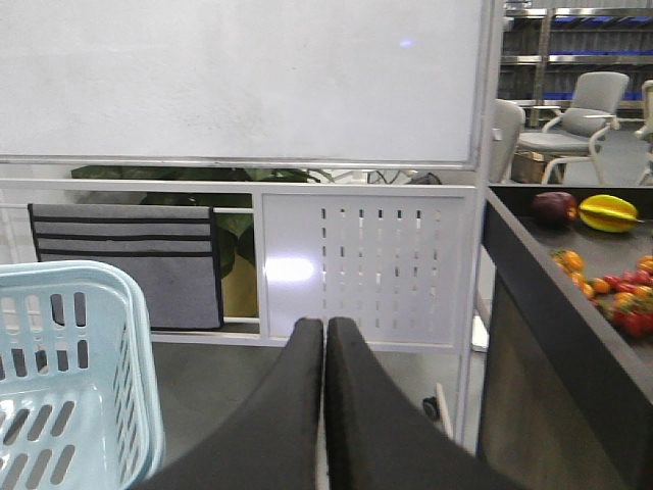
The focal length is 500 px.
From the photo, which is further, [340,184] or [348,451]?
[340,184]

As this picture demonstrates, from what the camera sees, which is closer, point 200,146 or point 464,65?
point 464,65

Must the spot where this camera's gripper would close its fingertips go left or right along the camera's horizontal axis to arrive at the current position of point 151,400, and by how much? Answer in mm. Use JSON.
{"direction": "left", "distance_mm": 113}

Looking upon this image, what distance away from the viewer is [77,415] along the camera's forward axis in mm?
418

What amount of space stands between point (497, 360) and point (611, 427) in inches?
22.19

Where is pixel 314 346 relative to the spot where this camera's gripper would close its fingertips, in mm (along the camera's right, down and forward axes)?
(-2, -7, -20)

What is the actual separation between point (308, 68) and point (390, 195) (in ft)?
0.953

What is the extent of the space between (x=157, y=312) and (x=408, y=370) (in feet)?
3.021

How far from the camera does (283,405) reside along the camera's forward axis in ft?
0.259

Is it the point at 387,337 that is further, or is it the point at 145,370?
the point at 387,337

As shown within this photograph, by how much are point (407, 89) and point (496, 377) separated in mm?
622

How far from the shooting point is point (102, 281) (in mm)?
393

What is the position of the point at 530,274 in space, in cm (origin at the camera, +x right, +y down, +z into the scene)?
(30.4, 6.5, 74.9)

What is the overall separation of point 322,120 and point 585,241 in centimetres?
55.1

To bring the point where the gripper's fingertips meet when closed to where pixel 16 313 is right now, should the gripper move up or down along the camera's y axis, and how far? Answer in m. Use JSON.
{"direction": "down", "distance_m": 0.033}

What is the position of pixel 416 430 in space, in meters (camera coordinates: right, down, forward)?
(0.013, 0.029, 0.073)

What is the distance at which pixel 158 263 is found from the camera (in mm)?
1095

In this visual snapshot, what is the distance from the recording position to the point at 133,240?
3.542ft

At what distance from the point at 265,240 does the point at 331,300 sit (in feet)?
0.646

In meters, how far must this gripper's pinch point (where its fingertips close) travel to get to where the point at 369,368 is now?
0.029

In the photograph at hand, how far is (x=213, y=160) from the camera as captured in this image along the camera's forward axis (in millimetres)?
1019

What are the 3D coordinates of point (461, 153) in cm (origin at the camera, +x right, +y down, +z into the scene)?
(26.6, -14.9, 98.0)

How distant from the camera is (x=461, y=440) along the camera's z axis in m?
1.203

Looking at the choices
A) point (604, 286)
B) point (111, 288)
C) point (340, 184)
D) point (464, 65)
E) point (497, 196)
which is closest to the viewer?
point (111, 288)

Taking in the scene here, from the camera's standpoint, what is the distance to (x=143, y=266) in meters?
1.100

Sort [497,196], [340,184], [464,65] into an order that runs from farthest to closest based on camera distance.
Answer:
[497,196] → [340,184] → [464,65]

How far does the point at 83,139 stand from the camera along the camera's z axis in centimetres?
102.8
